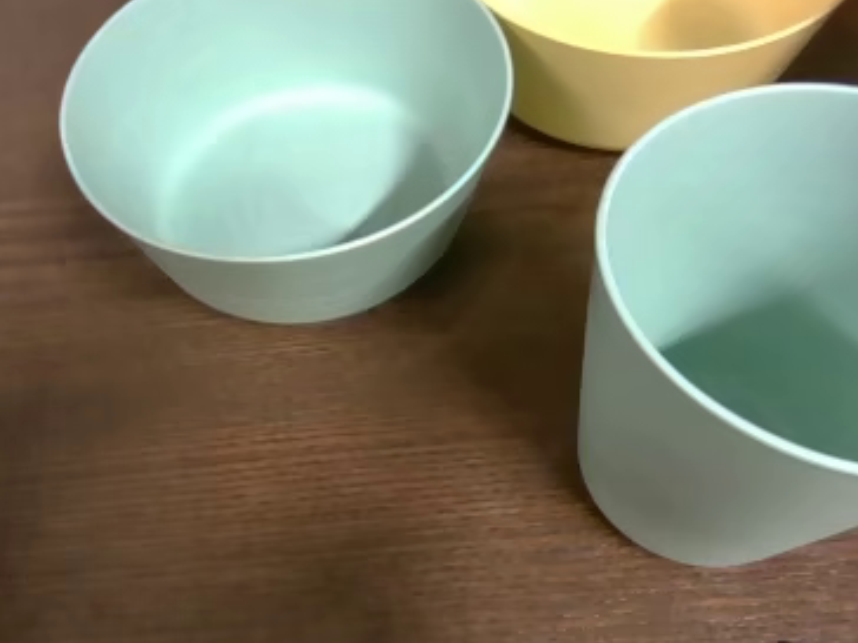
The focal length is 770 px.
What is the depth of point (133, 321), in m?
0.228
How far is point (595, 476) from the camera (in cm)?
17.5
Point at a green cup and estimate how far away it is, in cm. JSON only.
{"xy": [281, 118], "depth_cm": 25.3}
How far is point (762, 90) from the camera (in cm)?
13.5
